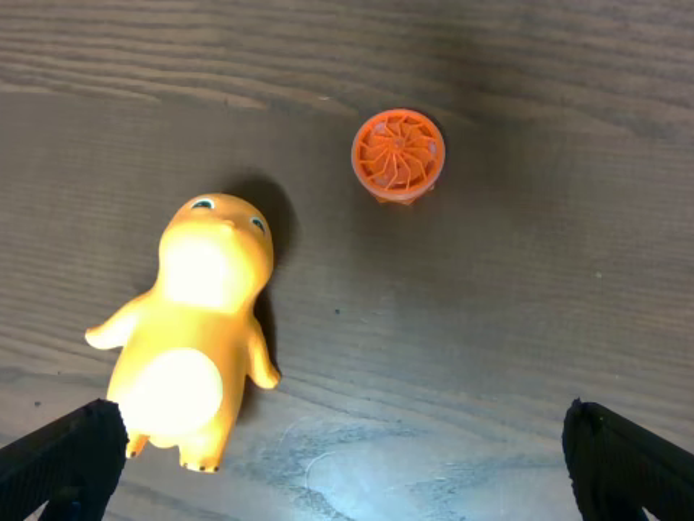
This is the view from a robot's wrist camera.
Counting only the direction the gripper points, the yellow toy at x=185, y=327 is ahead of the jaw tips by 4.7 in.
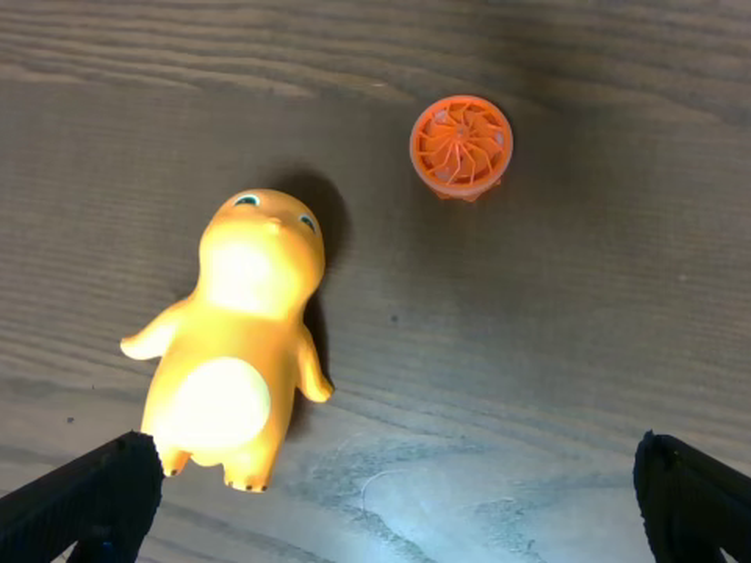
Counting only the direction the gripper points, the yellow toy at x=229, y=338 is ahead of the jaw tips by 4.8 in.
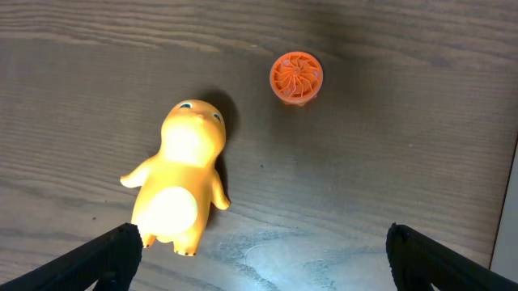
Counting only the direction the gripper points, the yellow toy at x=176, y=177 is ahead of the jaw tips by 4.7 in.
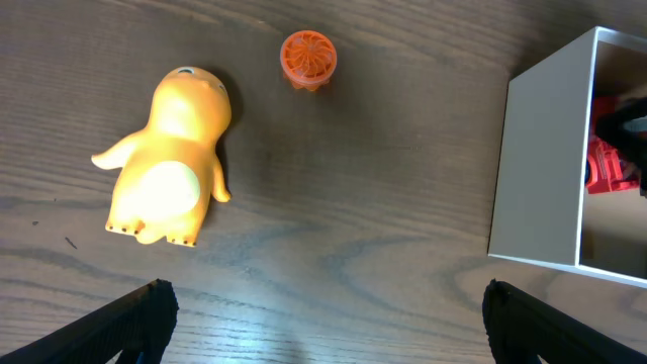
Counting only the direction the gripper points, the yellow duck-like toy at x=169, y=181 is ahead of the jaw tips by 5.3 in.
